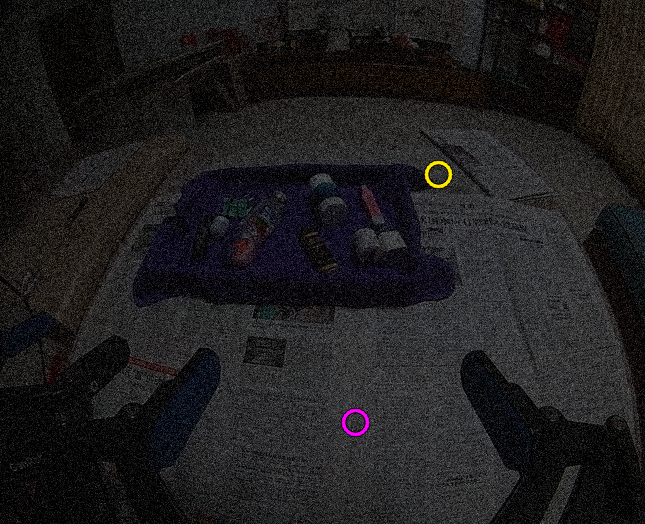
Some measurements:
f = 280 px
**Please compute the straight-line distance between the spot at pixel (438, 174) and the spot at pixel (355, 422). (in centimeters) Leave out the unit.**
41.5

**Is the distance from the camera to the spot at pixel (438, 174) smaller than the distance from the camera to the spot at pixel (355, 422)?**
no

